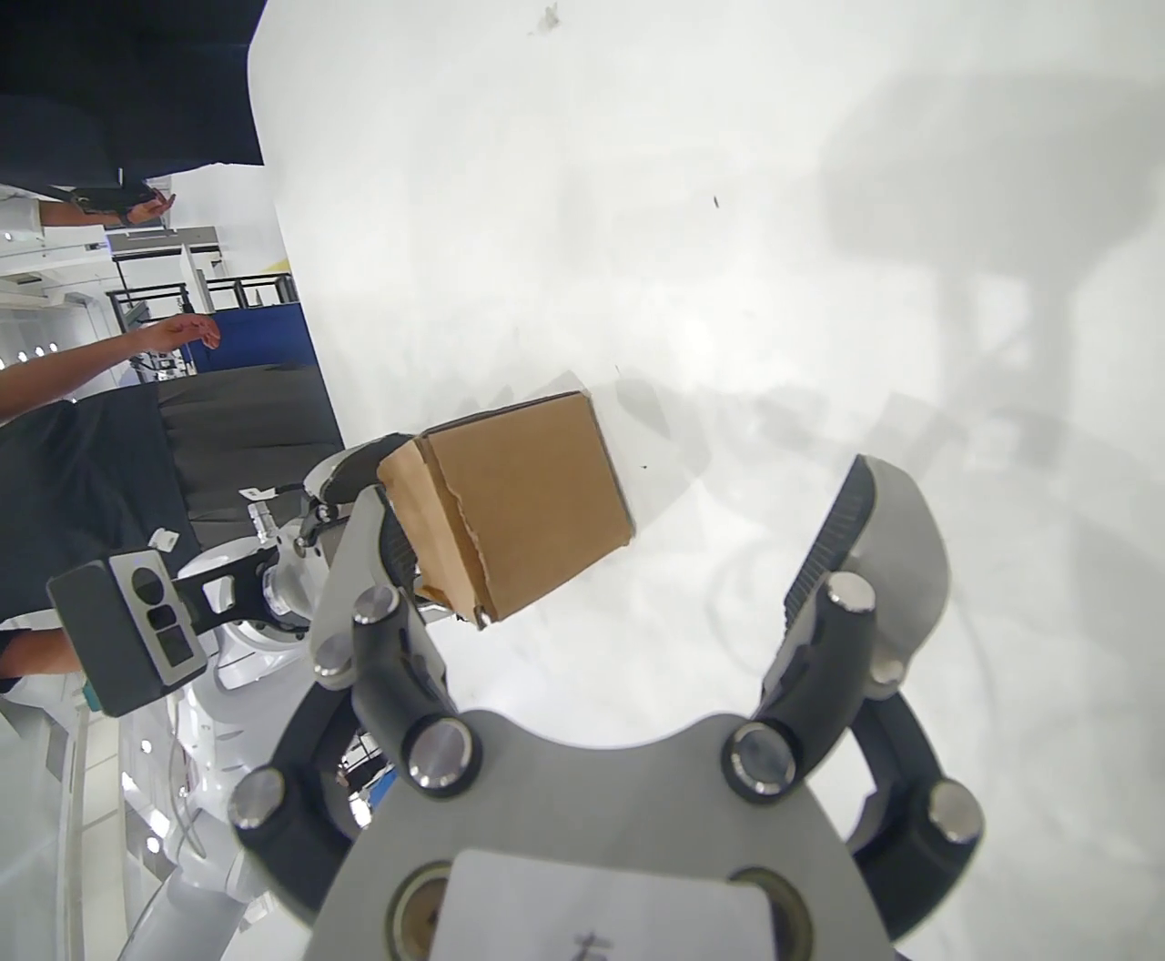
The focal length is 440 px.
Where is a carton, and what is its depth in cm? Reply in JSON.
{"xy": [526, 500], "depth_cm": 18.7}
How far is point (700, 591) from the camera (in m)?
0.20
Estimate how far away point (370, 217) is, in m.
0.32
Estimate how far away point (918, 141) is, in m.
0.10
